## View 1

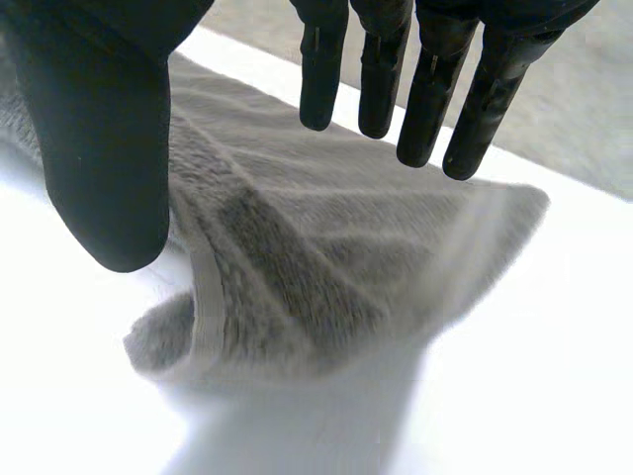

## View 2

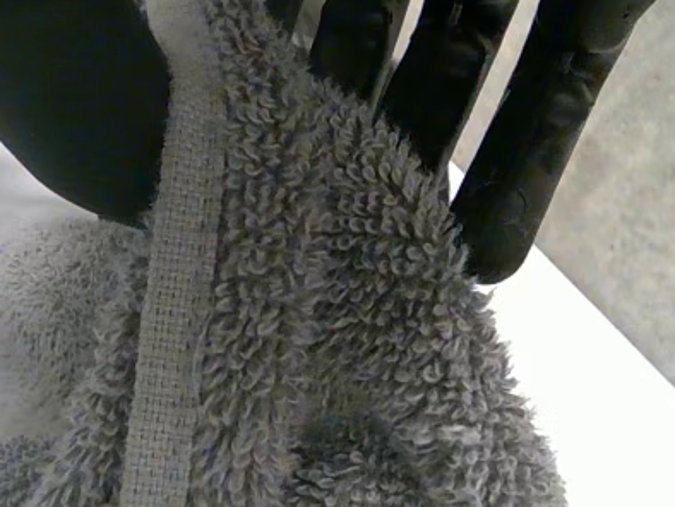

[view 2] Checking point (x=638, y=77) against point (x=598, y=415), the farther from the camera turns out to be point (x=638, y=77).
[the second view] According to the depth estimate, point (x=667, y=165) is 0.687 m from the camera.
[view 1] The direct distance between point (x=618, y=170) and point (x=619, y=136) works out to 0.048 m.
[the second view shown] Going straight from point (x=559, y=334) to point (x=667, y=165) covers 0.202 m.
